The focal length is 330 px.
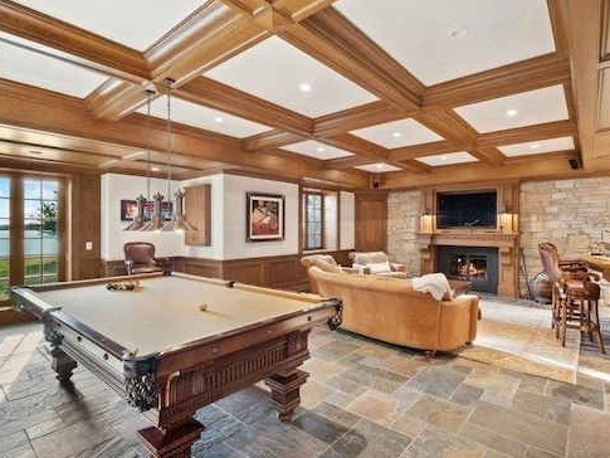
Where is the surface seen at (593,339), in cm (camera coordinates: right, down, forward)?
(362, 138, 382)

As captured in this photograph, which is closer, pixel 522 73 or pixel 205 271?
pixel 522 73

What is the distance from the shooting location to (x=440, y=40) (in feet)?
7.62

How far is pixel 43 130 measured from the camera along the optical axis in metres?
3.65

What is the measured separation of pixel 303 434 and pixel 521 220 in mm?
6391

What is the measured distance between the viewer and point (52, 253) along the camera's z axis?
5.97 meters

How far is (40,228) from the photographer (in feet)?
19.2

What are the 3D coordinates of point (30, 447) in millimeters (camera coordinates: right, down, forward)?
(-1824, 1467, 2421)

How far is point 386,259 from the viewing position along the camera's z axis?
7.83 meters

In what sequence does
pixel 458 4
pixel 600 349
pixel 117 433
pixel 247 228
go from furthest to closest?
1. pixel 247 228
2. pixel 600 349
3. pixel 117 433
4. pixel 458 4

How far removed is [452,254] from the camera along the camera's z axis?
7.70 m

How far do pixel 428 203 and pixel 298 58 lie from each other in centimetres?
594

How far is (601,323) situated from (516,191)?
2871 mm

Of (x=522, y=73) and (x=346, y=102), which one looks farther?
(x=346, y=102)

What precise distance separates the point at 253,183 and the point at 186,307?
4.05m

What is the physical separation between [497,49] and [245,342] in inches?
109

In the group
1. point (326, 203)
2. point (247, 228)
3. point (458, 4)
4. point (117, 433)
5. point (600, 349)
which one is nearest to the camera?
point (458, 4)

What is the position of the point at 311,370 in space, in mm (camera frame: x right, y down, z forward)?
(84, 1458, 3422)

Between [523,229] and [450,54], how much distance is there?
17.9ft

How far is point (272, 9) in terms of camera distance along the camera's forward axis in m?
1.88

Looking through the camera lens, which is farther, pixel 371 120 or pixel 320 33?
pixel 371 120

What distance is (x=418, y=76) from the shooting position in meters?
2.94

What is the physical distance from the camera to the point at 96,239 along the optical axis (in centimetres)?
619
